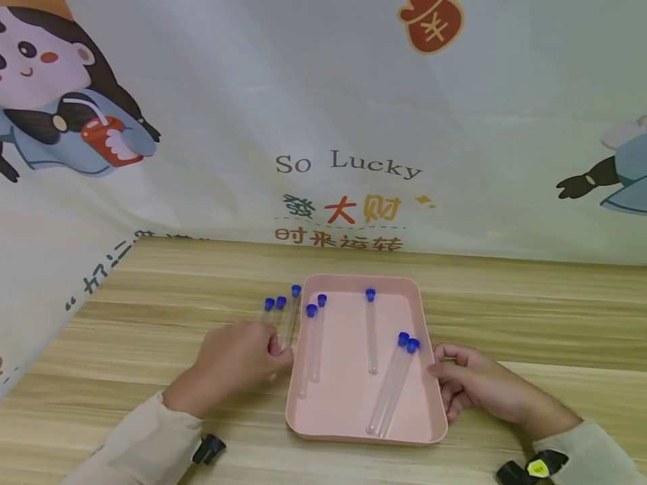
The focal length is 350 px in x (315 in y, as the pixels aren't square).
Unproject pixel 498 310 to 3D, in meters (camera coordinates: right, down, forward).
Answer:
(0.282, 0.122, 0.562)

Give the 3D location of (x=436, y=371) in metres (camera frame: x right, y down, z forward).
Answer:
(0.141, 0.179, 0.435)

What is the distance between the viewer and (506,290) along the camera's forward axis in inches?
23.08

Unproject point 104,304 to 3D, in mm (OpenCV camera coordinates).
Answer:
(-365, 116, 582)

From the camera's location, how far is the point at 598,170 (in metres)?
0.439

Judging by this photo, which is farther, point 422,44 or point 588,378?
point 588,378

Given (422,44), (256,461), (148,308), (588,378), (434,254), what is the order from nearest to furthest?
(422,44) < (256,461) < (588,378) < (148,308) < (434,254)

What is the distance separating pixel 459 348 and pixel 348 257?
27.2 cm

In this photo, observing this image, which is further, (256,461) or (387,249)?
(387,249)

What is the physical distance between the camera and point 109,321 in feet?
1.827

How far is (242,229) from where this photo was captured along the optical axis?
0.680 m

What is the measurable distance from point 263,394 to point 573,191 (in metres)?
0.522

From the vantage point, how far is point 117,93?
45.0 cm

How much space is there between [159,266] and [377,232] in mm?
412

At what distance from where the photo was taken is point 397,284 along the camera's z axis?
59.9 centimetres

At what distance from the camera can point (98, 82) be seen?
1.445ft

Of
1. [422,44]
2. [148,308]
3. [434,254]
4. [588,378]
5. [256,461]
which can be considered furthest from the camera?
[434,254]

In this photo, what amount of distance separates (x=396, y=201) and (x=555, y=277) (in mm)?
318

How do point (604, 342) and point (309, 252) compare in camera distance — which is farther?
point (309, 252)

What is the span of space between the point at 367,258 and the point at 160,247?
41.1cm

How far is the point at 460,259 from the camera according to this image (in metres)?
0.646

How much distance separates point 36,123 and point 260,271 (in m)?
0.387

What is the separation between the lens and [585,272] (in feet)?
1.983
